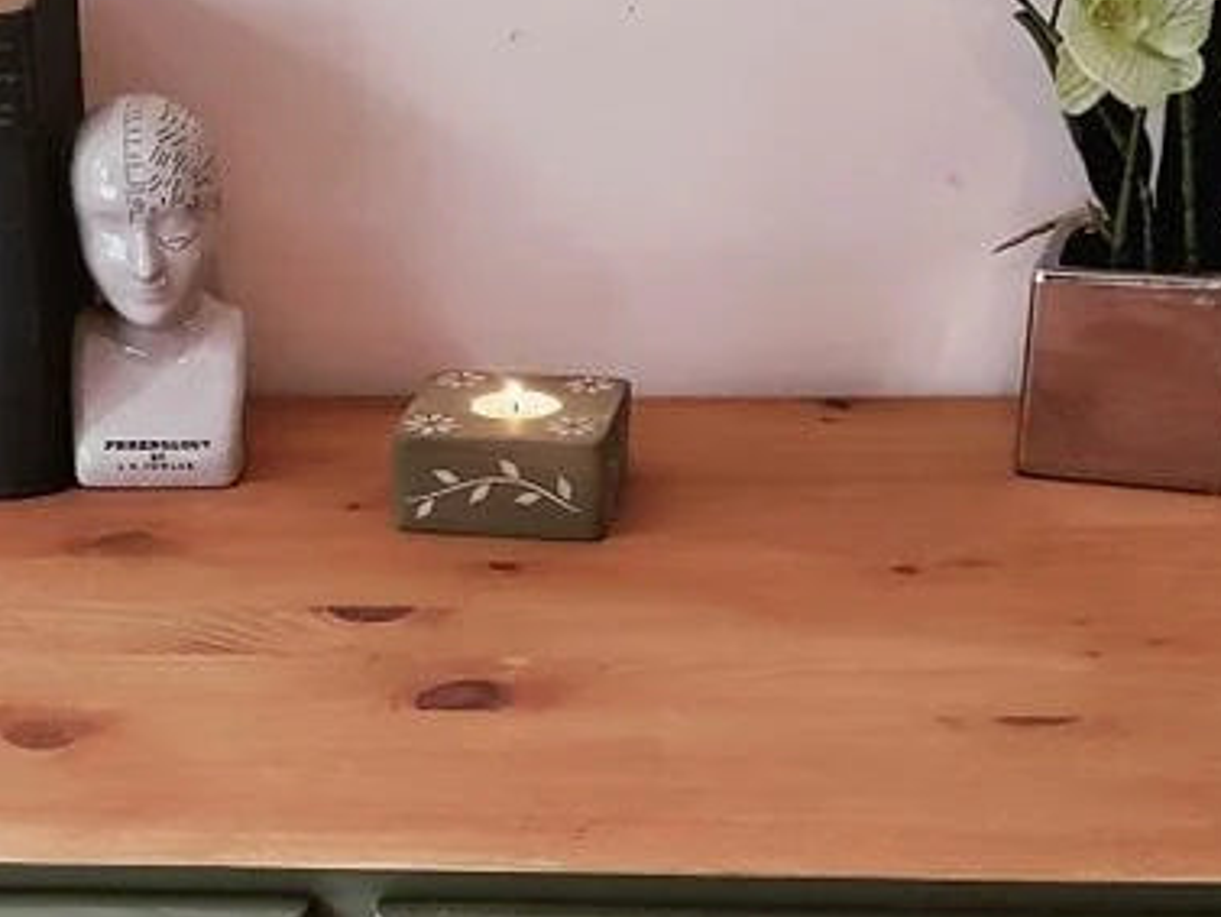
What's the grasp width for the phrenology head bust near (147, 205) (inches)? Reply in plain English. The phrenology head bust near (147, 205) is roughly 2.2 inches across.
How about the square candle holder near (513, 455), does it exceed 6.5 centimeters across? Yes
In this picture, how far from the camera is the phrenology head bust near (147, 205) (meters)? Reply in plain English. The camera is separated from the phrenology head bust near (147, 205) by 1.432 meters.
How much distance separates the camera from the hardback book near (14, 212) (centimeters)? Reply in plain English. The estimated depth of the hardback book near (14, 212) from the camera is 141.1 centimeters.
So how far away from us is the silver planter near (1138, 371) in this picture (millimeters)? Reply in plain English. Measured from the camera, the silver planter near (1138, 371) is 1423 millimeters away.
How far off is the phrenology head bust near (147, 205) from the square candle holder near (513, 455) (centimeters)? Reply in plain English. The phrenology head bust near (147, 205) lies at a distance from the square candle holder near (513, 455) of about 18.3 centimeters.
